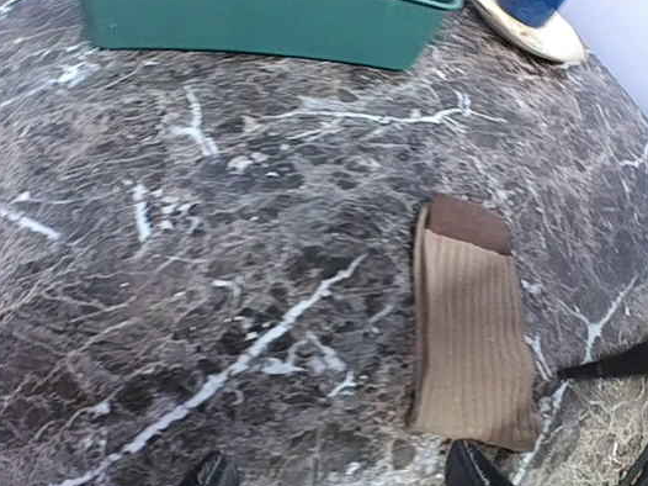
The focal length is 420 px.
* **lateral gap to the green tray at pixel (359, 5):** 0.015 m to the right
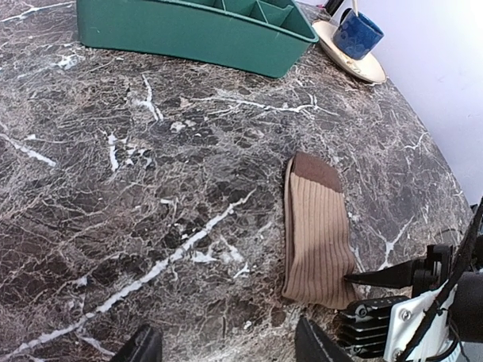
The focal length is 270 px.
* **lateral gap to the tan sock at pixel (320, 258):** 0.092 m to the right
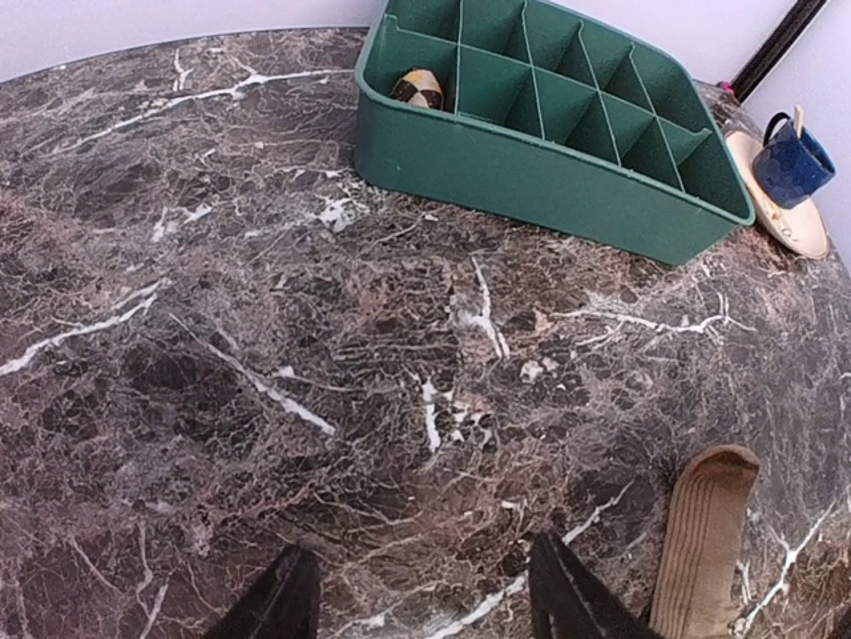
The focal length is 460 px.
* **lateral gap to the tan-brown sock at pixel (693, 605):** 0.182 m to the right
